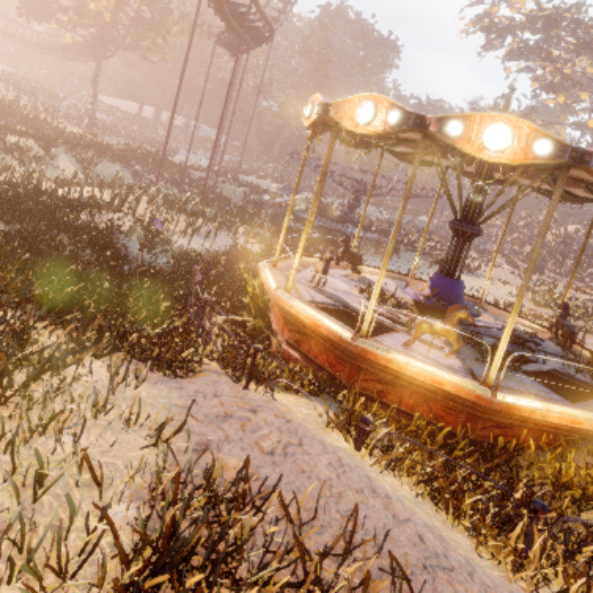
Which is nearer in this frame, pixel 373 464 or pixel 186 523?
pixel 186 523

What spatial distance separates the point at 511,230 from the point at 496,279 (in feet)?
107

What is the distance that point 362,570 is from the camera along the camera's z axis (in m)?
4.36

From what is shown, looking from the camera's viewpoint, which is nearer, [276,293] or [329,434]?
[329,434]

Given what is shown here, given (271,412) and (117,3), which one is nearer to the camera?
(271,412)

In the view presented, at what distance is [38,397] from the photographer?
4602mm

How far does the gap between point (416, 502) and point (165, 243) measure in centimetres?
1149

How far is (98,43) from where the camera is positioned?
114ft

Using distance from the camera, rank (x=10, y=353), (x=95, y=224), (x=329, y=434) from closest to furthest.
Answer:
(x=10, y=353)
(x=329, y=434)
(x=95, y=224)

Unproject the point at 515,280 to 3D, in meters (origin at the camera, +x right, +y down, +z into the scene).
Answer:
(13.53, -1.29, 33.29)

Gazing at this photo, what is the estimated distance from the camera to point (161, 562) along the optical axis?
3173mm

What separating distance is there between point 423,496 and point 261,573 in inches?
138

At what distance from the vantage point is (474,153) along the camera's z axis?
7111 millimetres

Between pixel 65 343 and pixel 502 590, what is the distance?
5.00m

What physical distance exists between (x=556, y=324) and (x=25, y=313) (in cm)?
1121

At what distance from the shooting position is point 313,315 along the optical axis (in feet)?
29.0

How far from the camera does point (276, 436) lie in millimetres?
6067

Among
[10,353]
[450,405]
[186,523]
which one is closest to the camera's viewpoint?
[186,523]

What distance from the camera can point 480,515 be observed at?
6.44 m

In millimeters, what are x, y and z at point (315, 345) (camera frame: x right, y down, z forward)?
(290, 801, 9328)

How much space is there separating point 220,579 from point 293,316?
6.06 meters

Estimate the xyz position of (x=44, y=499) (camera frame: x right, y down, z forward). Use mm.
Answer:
(-1736, 1360, 3539)

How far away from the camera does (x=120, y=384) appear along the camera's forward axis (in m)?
5.63
